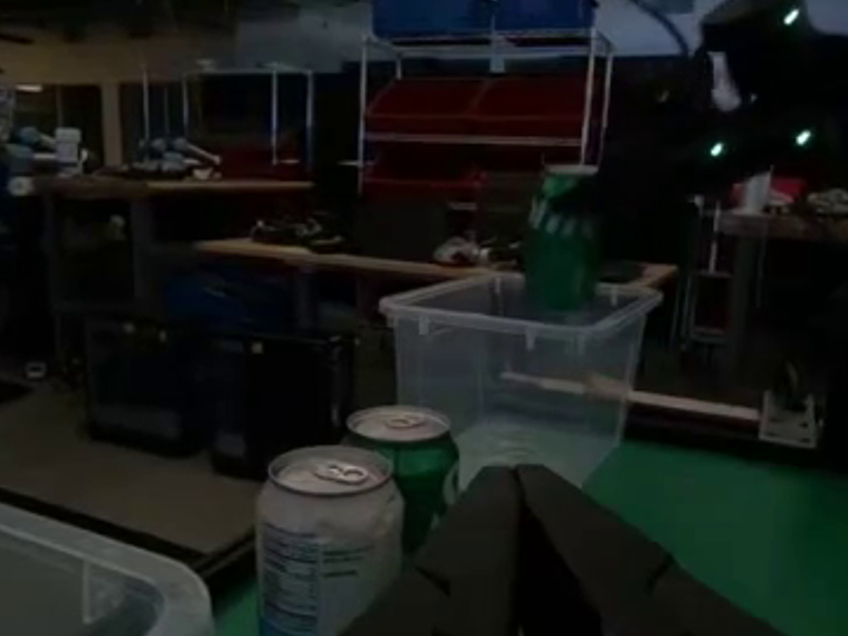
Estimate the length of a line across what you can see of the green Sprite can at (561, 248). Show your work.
True size ≈ 12.4 cm
Opposite edges: (561, 166), (561, 312)
Size in pixels = 312 - 166 = 146 px
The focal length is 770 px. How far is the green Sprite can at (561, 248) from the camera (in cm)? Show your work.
Depth = focal length · true size / size in pixels = 770 · 12.4 / 146 = 65.4 cm
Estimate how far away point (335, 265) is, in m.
2.94
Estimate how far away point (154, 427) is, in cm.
301.9
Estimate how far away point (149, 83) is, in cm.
485.5
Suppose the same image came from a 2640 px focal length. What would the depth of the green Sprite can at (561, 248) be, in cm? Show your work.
Depth = focal length · true size / size in pixels = 2640 · 12.4 / 146 = 224.2 cm
